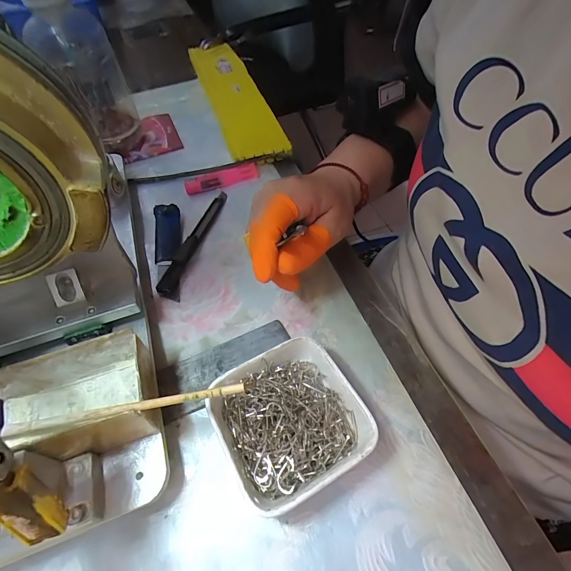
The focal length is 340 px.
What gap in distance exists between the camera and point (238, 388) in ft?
0.537

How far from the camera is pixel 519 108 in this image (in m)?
0.178

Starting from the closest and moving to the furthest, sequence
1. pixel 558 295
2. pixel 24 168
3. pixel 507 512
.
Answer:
pixel 24 168 → pixel 558 295 → pixel 507 512

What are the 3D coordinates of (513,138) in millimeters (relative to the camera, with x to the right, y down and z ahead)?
(122, -78, 180)

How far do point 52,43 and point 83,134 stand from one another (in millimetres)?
271

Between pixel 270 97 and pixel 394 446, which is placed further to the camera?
pixel 270 97

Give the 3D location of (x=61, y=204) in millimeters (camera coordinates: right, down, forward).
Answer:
(-100, -36, 150)

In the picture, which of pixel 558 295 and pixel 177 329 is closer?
pixel 558 295

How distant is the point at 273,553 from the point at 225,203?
286 millimetres

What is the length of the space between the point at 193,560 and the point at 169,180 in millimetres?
332

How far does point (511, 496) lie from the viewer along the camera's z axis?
7.41 inches

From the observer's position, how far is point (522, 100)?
0.578ft

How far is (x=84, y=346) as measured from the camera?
19.5 centimetres

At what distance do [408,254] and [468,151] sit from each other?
0.401 ft

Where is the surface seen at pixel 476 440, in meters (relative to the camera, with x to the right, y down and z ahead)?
(0.117, 0.095, 0.208)

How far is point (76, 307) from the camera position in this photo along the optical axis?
0.743 feet

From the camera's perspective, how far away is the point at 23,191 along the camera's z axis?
14.0 cm

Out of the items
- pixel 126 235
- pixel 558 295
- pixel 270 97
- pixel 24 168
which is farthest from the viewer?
pixel 270 97

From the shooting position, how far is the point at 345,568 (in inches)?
6.82

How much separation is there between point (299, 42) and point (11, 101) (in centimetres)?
84.6

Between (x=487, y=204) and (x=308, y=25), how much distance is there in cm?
83.7

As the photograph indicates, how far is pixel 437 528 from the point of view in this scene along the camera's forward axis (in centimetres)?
18.3

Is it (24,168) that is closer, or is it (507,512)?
(24,168)
